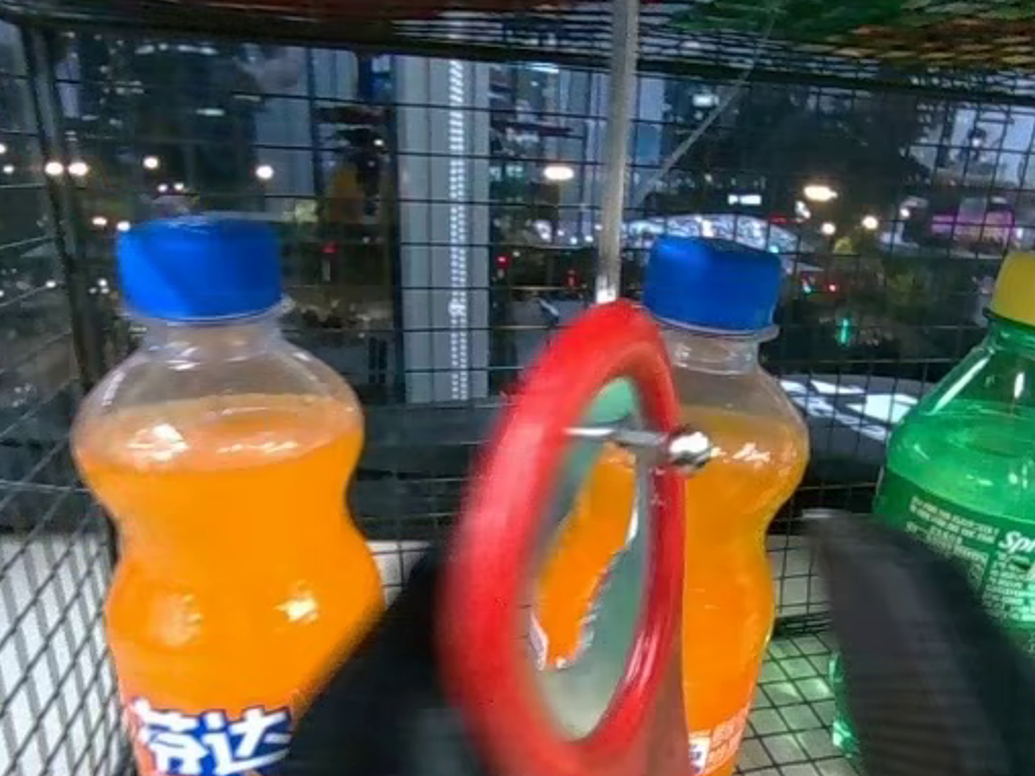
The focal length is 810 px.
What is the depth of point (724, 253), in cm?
17.4
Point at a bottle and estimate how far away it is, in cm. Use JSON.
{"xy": [216, 440], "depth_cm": 15.0}
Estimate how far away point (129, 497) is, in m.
0.154
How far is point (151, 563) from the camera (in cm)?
16.5
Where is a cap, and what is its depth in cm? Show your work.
Location: (190, 267)
Edges: (200, 216), (200, 320)
Apparent span = 320 − 216 = 104 px
Real span ≈ 2.0 cm
Distance = focal length × real span ÷ apparent span = 810 × 2.0 ÷ 104 = 15.6 cm
